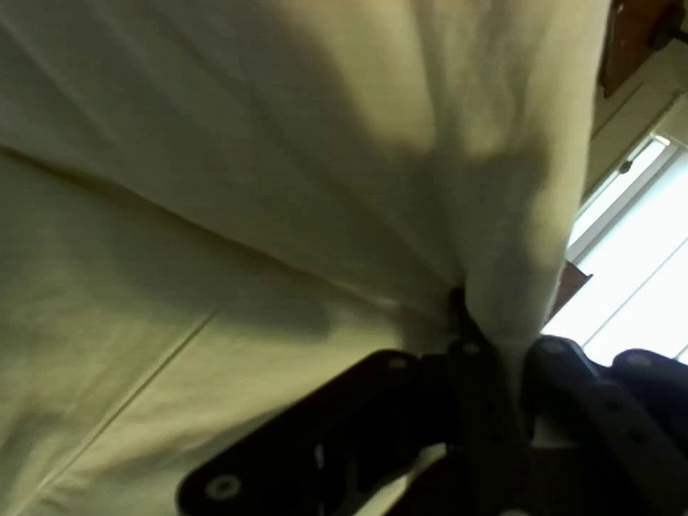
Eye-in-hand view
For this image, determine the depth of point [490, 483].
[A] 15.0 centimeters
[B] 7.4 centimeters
B
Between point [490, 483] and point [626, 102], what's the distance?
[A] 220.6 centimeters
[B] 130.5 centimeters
A
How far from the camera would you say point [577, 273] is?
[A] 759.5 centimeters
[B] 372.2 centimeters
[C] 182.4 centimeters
C
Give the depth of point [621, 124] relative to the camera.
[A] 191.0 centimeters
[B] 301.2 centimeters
A
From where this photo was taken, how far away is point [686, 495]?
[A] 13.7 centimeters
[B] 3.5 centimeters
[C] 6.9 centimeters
C
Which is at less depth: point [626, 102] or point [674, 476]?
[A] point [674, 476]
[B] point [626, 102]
A
